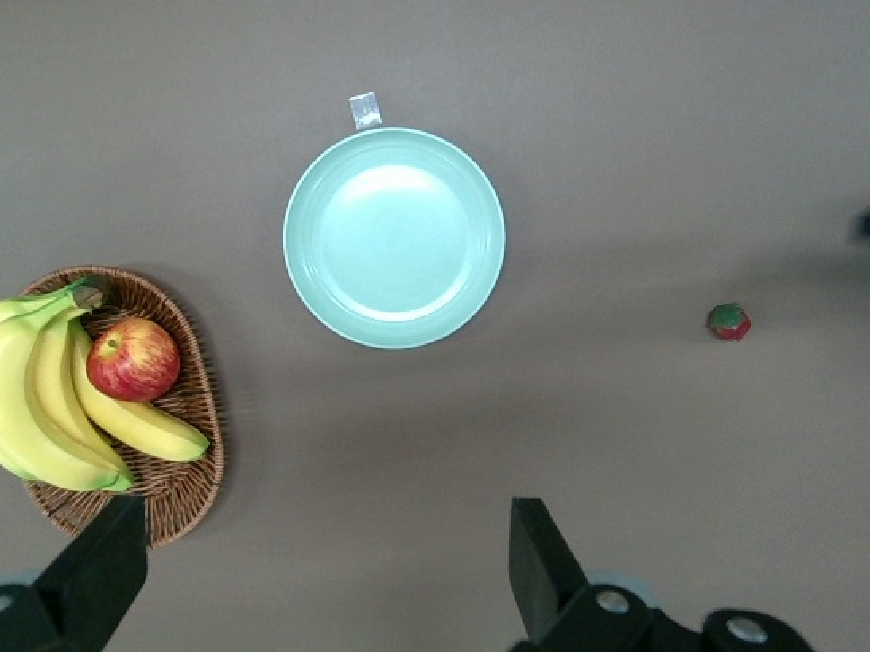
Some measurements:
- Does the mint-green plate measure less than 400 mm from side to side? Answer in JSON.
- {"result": true}
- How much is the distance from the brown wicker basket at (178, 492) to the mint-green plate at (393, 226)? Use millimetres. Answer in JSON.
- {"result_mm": 334}
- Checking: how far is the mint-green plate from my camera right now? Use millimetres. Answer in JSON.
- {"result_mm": 568}
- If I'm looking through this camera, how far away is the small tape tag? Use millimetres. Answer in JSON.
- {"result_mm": 561}
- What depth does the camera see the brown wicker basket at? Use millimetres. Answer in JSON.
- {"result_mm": 604}
